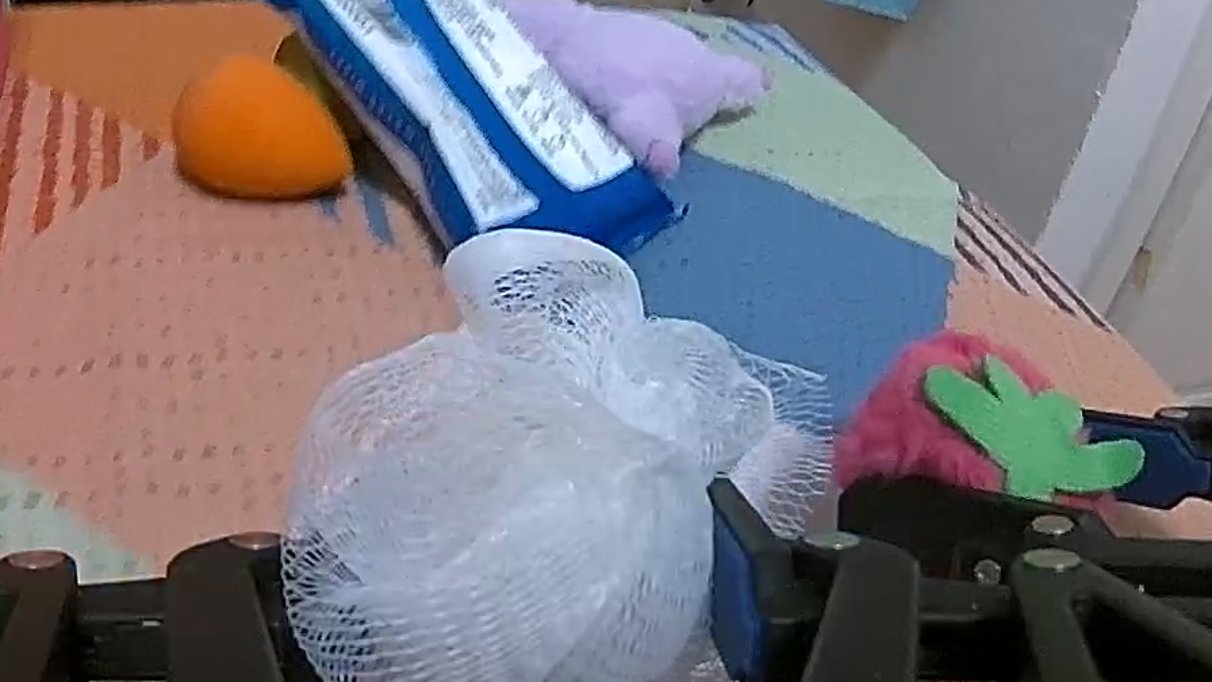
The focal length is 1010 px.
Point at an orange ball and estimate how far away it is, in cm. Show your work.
Location: (250, 130)
Endpoints: (172, 128), (341, 128)
Size in the image = 341 − 172 = 169 px
True size ≈ 4.9 cm
Distance = focal length × true size ÷ size in the image = 1010 × 4.9 ÷ 169 = 29.3 cm
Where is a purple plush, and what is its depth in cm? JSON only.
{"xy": [632, 60], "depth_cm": 32.9}
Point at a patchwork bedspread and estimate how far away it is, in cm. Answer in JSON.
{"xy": [199, 347], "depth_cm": 23.8}
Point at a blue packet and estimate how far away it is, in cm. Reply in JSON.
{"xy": [482, 89], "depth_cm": 29.6}
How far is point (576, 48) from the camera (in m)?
0.336
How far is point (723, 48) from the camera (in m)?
0.459
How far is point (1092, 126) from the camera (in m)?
0.752
